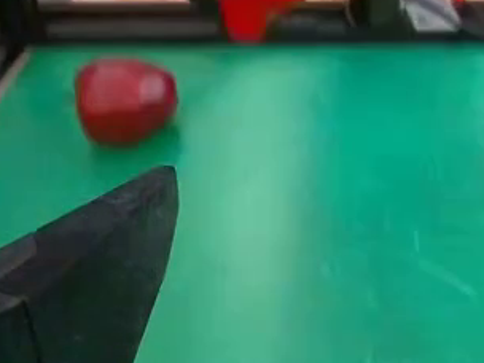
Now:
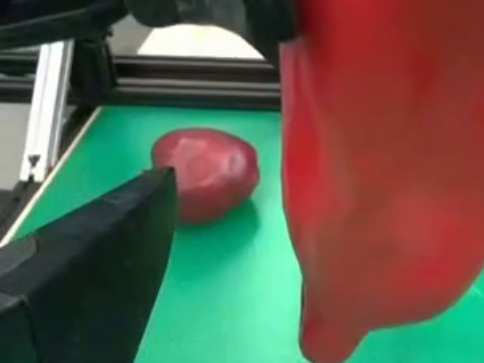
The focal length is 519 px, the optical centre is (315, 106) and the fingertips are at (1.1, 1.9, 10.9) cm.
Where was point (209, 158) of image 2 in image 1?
[131, 84]
